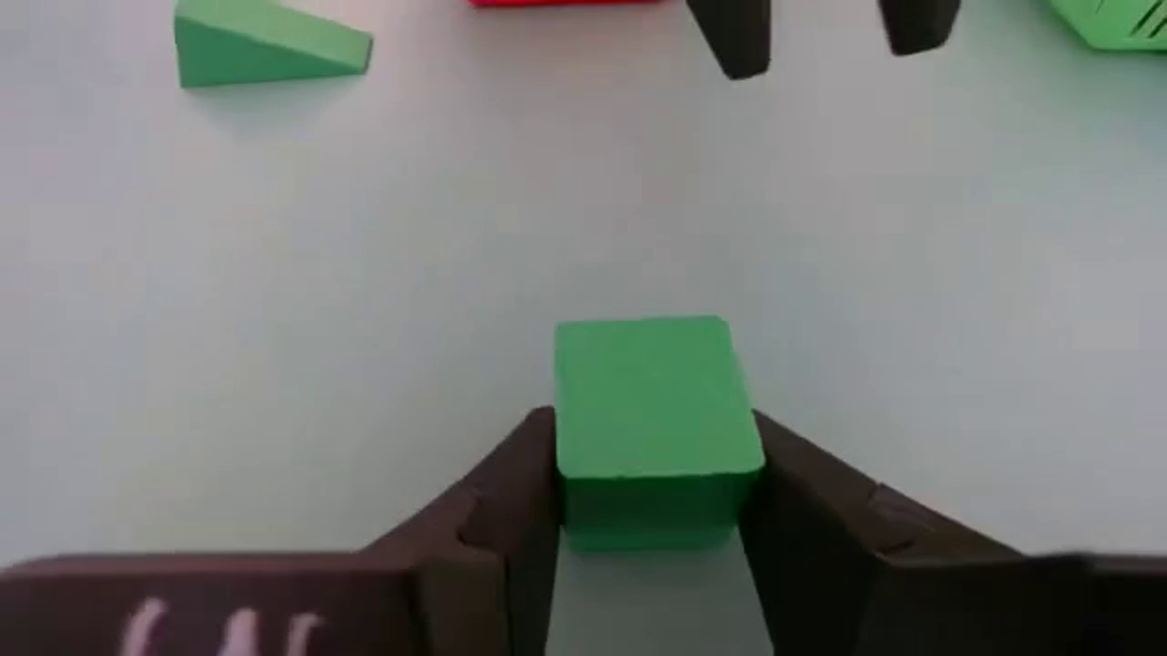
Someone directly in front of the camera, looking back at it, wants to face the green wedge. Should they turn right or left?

right

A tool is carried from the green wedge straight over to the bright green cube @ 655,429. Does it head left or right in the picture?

right

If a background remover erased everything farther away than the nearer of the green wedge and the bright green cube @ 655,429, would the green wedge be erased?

yes

